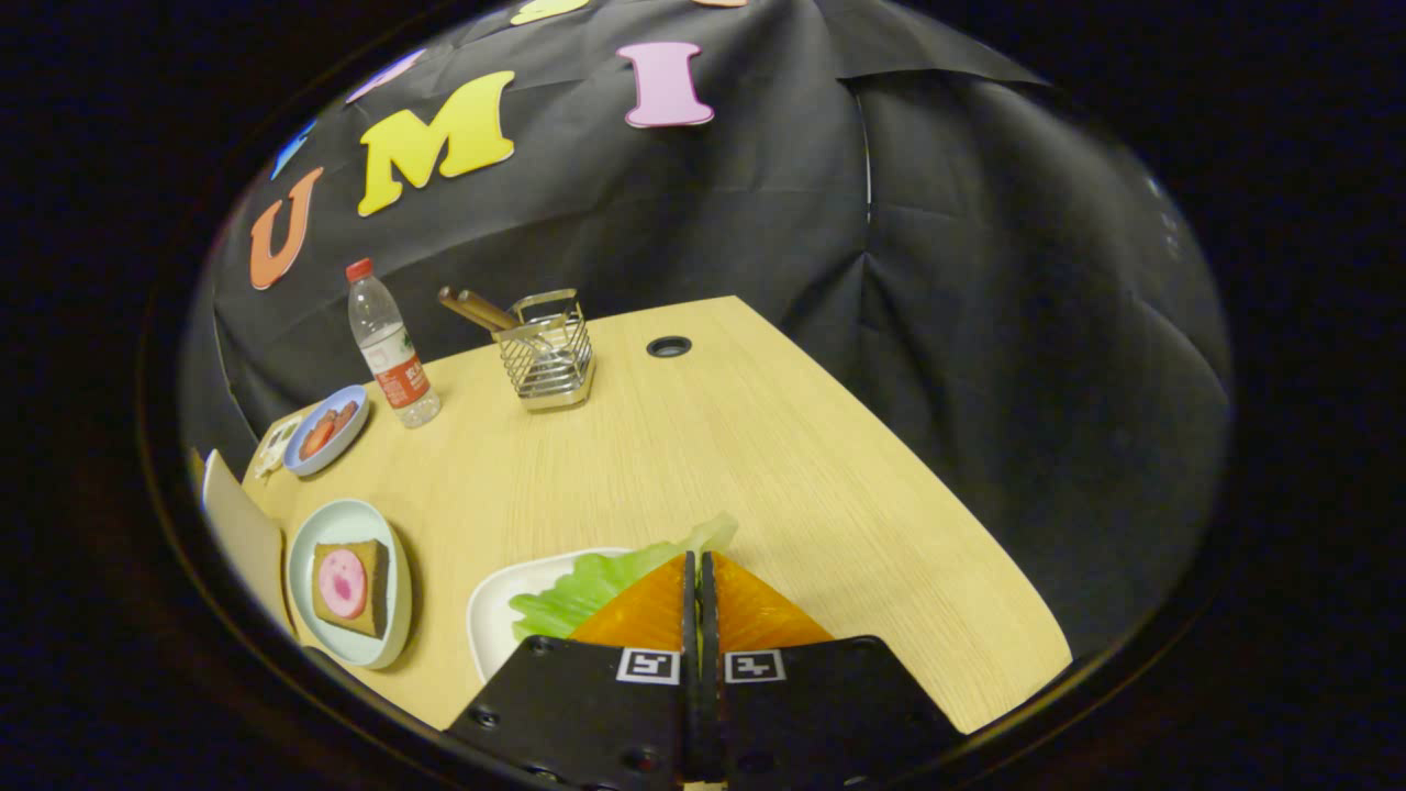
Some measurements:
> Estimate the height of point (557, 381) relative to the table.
29 millimeters
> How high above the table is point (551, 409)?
0 millimeters
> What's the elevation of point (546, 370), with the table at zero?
44 millimeters
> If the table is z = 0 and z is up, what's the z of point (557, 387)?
24 millimeters
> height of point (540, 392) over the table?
21 millimeters
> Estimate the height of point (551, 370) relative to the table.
43 millimeters
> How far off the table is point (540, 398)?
16 millimeters
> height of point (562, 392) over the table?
17 millimeters
